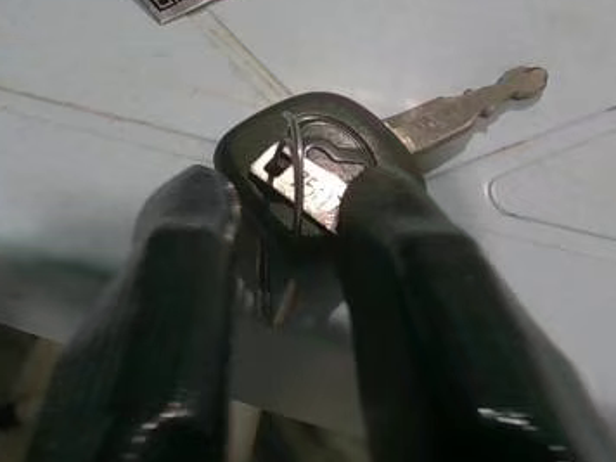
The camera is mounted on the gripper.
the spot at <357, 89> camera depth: 14.0 cm
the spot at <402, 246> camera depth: 8.2 cm
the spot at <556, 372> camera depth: 7.1 cm
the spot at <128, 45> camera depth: 14.0 cm
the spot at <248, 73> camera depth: 13.9 cm
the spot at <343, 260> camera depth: 10.6 cm
